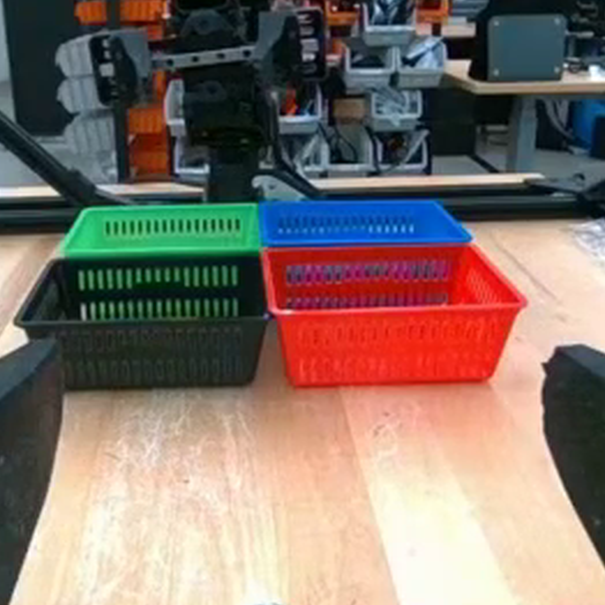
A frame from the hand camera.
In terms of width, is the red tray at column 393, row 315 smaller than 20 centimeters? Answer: Yes.
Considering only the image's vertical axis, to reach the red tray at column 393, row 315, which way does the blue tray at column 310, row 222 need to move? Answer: Down.
